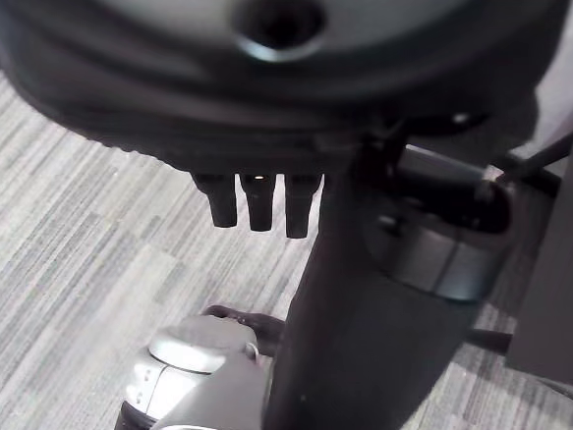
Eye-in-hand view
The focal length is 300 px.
Would you say point 26,149 sits under 100 centimetres away from the camera? (Y/N)
Y.

Range to point 77,177?
66.1 centimetres.

I want to know how far point 388,313 is from the camera.
6.4 centimetres.

Depth reading at point 18,166?
65.7 centimetres.

